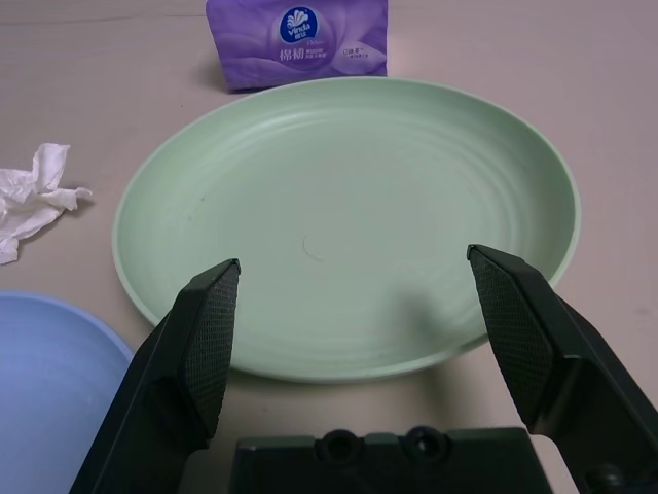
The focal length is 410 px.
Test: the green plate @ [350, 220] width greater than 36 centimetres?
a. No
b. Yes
a. No
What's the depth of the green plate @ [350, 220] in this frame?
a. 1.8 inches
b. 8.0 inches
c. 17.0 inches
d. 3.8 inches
b. 8.0 inches
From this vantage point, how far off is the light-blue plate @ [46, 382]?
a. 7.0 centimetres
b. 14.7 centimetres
b. 14.7 centimetres
